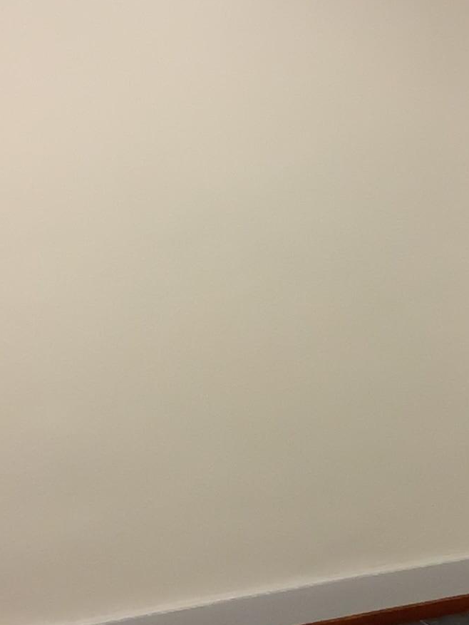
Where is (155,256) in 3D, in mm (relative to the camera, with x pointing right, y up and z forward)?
(-253, 178, 3648)

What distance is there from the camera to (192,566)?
12.4 feet

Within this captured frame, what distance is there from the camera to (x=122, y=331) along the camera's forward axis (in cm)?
363

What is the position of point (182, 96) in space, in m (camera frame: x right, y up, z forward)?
(-0.17, 0.69, 3.63)

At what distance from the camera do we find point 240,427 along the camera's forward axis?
150 inches

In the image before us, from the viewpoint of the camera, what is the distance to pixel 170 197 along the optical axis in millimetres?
3652

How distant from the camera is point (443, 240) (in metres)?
4.02

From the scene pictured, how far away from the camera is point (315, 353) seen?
388 cm

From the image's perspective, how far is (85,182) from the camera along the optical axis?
3.54 metres

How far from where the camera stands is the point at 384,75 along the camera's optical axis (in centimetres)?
388

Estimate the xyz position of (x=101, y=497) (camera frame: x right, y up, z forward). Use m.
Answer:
(-0.42, -0.59, 3.65)

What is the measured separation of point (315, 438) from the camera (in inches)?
154
